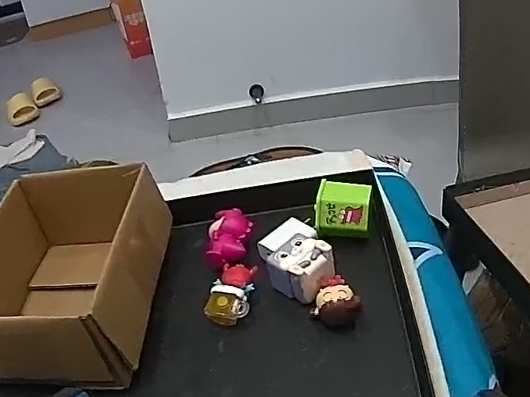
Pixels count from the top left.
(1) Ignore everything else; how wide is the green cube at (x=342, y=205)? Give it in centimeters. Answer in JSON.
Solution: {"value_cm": 5.2}
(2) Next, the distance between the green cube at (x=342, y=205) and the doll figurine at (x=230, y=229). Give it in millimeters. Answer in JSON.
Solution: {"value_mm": 115}
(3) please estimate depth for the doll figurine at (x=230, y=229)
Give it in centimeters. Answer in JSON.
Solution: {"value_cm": 58.1}
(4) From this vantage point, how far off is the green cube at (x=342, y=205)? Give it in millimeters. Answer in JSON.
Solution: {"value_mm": 557}
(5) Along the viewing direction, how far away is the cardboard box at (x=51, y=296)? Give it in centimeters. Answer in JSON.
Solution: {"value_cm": 58.3}
